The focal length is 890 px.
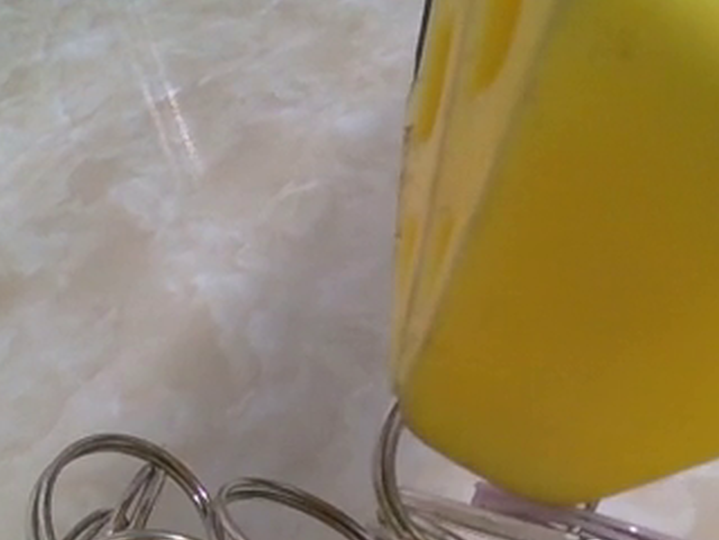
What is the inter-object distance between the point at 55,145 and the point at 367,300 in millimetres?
208

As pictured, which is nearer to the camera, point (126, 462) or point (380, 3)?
point (126, 462)

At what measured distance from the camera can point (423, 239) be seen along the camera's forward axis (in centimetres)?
6.4

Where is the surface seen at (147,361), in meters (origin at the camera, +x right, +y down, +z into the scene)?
(-0.077, 0.034, 0.325)

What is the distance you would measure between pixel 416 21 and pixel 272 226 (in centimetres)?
17.1

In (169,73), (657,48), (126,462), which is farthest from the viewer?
(169,73)

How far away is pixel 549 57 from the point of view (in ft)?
0.139

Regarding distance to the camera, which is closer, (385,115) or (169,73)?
(385,115)

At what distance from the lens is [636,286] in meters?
0.048

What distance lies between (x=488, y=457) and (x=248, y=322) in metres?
0.272

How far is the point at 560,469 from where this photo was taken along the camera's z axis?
0.203ft

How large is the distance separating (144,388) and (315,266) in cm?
8.1

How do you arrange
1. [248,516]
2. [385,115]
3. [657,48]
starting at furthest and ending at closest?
[385,115], [248,516], [657,48]

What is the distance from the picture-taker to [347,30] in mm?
488

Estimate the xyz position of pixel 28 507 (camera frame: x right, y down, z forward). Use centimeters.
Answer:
(-10.7, 7.7, 28.4)

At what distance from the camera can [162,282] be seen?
357 mm

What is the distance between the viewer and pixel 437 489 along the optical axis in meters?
0.262

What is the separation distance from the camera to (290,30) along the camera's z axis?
1.643 ft

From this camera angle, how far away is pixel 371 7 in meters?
0.504

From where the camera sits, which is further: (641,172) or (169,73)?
(169,73)

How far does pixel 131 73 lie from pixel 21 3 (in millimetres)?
147

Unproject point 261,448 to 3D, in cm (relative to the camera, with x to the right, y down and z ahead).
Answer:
(-3.2, 5.8, 28.5)

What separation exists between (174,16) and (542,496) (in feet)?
1.686
